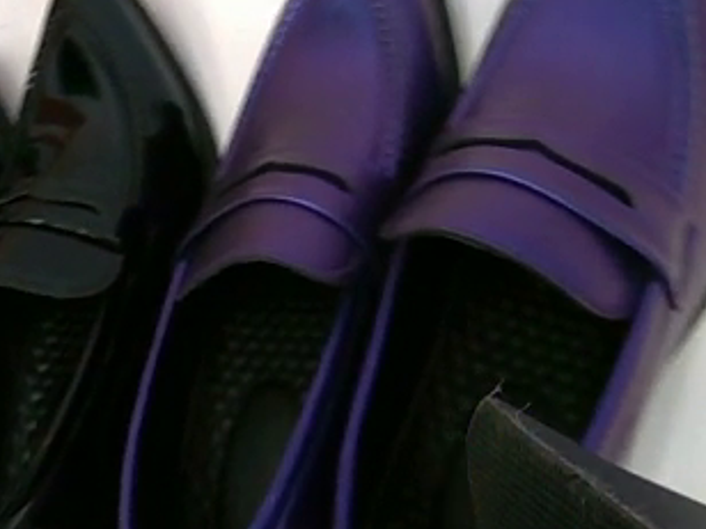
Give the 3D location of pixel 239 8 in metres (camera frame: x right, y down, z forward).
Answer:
(-0.055, -0.123, 0.433)

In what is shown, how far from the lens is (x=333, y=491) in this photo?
0.912ft

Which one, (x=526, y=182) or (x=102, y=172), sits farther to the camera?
(x=102, y=172)

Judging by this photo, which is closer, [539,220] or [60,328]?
[539,220]

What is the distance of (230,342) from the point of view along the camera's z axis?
0.34m

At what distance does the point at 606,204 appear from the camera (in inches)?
10.73

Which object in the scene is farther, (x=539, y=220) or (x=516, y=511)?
(x=539, y=220)

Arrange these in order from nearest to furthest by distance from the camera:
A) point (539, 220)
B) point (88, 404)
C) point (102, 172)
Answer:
point (539, 220) → point (88, 404) → point (102, 172)

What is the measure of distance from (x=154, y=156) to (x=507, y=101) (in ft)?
0.50

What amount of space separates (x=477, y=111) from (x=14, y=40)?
29.6 cm

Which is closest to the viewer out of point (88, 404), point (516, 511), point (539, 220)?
point (516, 511)

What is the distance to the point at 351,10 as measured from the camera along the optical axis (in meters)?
0.35

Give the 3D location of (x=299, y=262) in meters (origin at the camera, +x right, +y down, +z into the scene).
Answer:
(-0.017, -0.001, 0.276)

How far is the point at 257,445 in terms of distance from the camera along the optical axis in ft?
1.06

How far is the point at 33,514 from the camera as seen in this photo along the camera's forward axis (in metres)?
0.30

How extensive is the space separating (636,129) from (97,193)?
7.88 inches

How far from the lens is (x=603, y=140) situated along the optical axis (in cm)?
28.8

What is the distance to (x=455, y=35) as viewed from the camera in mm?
373

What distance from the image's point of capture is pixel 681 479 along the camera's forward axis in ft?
1.04

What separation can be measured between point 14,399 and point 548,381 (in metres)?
0.19

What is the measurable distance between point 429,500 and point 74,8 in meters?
0.27

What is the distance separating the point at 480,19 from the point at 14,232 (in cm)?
21.0

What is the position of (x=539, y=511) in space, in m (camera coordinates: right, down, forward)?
(0.023, 0.031, 0.115)
